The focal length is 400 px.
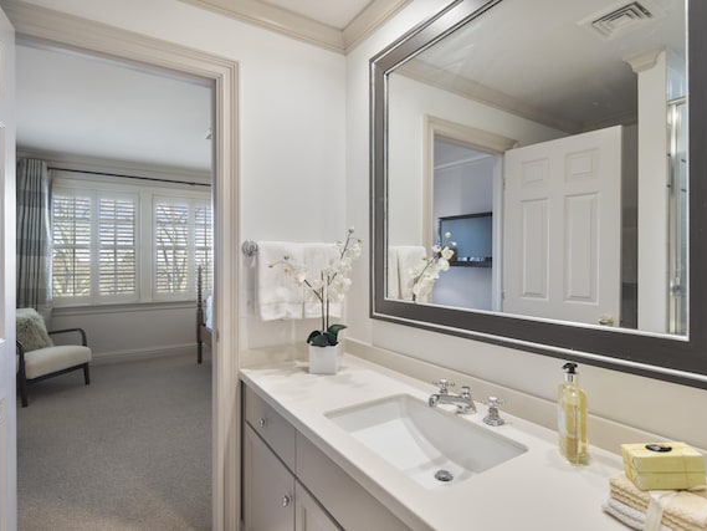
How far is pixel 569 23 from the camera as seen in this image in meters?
1.12

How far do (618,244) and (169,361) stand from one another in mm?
5157

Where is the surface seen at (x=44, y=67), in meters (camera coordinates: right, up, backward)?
(-1.96, 1.25, -2.60)

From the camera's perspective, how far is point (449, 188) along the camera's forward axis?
5.00ft

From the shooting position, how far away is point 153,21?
63.7 inches

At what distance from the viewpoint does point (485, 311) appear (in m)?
1.31

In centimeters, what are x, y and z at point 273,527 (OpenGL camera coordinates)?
(-28, -92, -142)

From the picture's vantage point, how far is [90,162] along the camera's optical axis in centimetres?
475

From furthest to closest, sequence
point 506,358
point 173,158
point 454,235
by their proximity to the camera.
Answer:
point 173,158
point 454,235
point 506,358

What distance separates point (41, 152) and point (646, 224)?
554 centimetres

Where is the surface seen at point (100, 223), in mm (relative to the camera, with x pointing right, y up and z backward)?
(-3004, 503, -4854)

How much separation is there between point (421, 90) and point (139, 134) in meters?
3.31

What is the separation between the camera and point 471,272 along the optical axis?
1.40 meters

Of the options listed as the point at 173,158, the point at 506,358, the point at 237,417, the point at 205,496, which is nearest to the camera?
the point at 506,358

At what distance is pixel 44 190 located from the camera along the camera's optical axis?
4.41 metres

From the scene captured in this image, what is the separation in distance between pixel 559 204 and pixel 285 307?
1157 mm

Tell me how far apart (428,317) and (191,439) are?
7.40ft

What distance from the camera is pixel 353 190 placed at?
6.51 feet

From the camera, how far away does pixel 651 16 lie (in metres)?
0.93

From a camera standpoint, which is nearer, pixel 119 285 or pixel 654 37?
pixel 654 37

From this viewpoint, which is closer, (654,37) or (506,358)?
(654,37)

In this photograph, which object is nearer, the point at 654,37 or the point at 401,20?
the point at 654,37

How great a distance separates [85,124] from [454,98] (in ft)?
11.7
